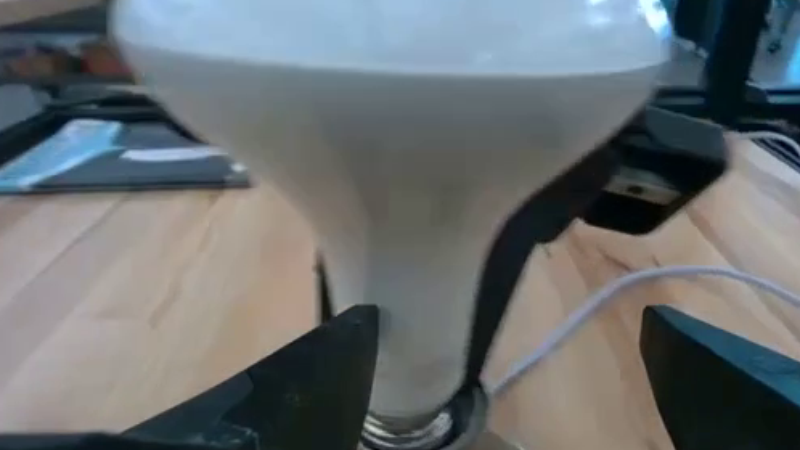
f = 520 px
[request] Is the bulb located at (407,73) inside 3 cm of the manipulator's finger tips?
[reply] no
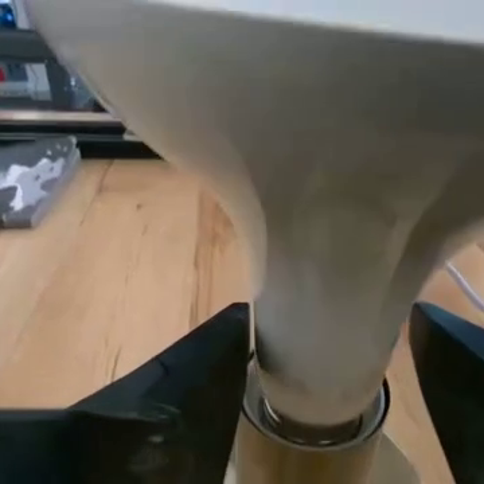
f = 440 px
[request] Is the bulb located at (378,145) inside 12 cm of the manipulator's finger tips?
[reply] yes
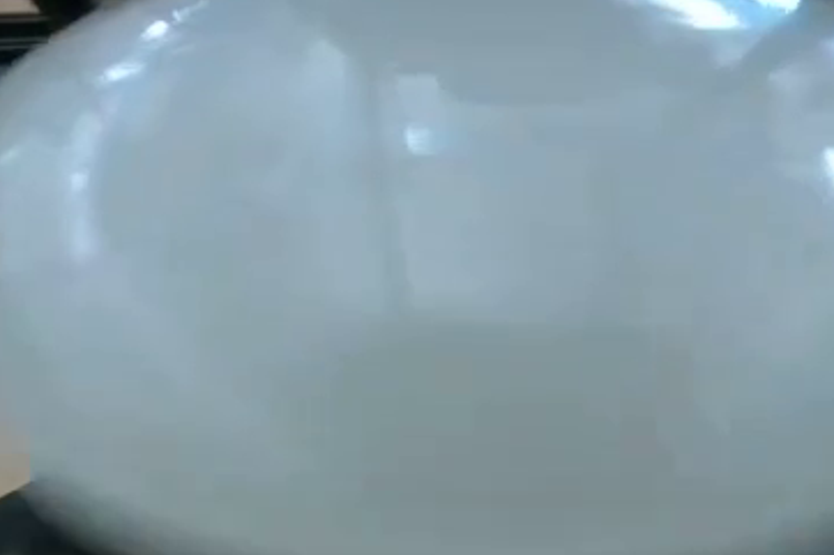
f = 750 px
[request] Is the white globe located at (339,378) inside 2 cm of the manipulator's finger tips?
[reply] no
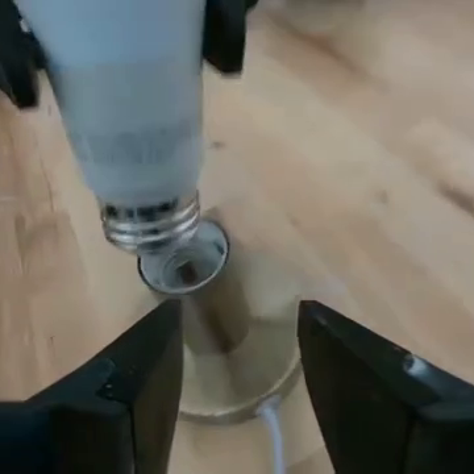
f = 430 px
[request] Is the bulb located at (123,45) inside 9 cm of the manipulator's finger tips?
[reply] yes
